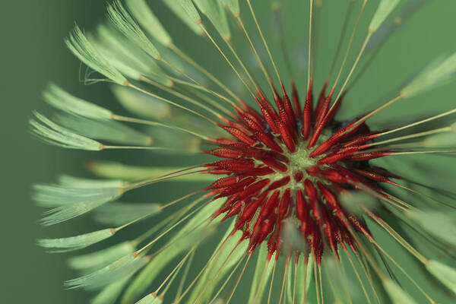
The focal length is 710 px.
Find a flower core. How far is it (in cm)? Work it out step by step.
Location: (291, 172)
Edge pixels: (226, 121), (368, 232)
Apparent size = sqrt((368 - 226)^2 + (232 - 121)^2) = 180 px
True size ≈ 1.0 cm
Depth = focal length * true size / apparent size = 710 * 1.0 / 180 = 3.9 cm
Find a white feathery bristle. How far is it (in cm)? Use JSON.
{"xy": [104, 130], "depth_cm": 4.4}
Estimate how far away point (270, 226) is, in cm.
4.0
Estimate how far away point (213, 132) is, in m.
0.04
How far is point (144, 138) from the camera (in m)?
0.04
